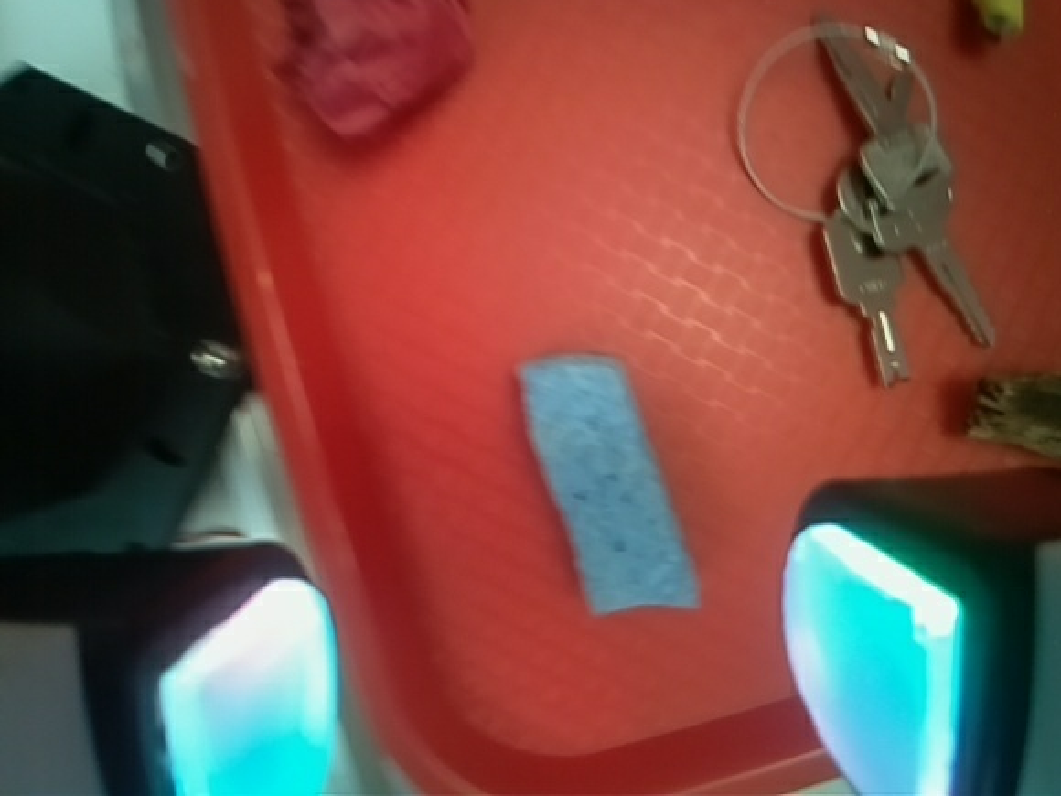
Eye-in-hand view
A ruler laid along the sponge would read about sixty-seven millimetres.
To fit around the sponge, the fingers should spread twenty-seven millimetres.
